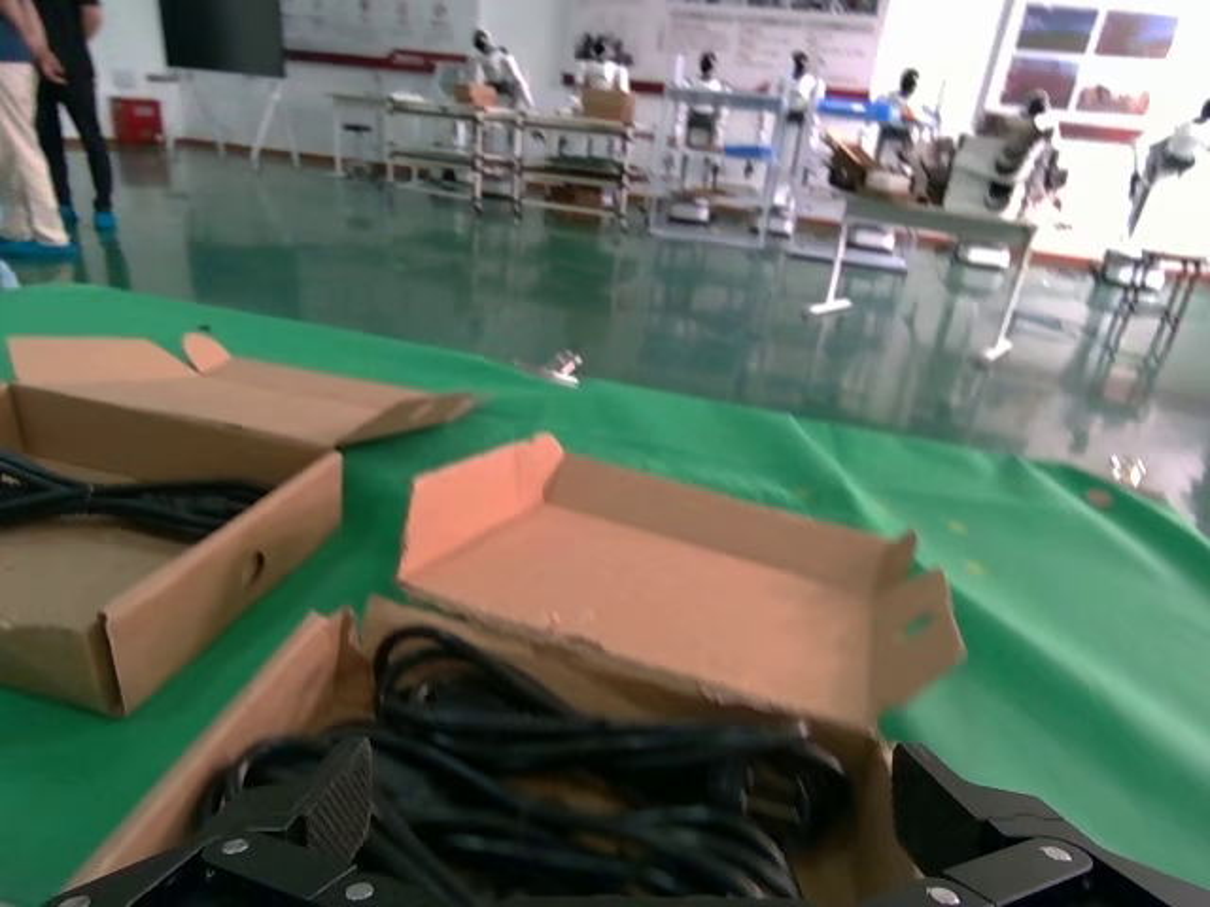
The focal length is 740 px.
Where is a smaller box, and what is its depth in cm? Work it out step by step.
Pixel: (602, 104)
Endpoints: (583, 102), (636, 109)
Apparent span = sqrt((636 - 583)**2 + (109 - 102)**2) = 53 px
Physical span ~ 35.5 cm
Depth = focal length * physical span / apparent span = 740 * 35.5 / 53 = 495.7 cm
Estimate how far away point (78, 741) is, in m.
0.300
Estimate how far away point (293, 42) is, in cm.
580.7
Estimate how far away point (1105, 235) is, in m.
4.089
